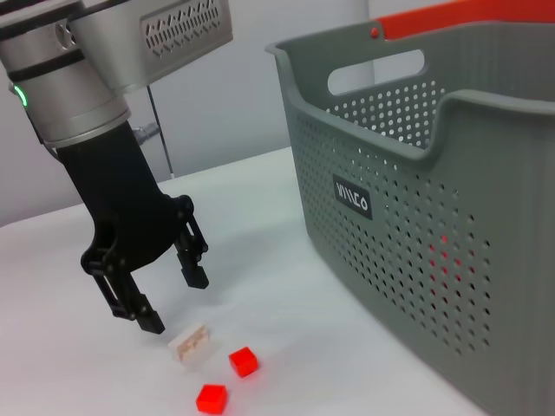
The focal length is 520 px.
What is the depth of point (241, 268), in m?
0.518
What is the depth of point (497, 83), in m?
0.549
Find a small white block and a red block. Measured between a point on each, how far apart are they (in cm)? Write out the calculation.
Small white block: pixel (195, 335), depth ≈ 42.2 cm
Red block: pixel (244, 360), depth ≈ 38.1 cm
Offset across the image ≈ 4.3 cm
Depth offset = 42.2 − 38.1 = 4.1 cm
Total distance = √(offset across the image² + depth offset²) = √(4.3² + 4.1²) = 5.9 cm
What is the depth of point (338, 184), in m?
0.394
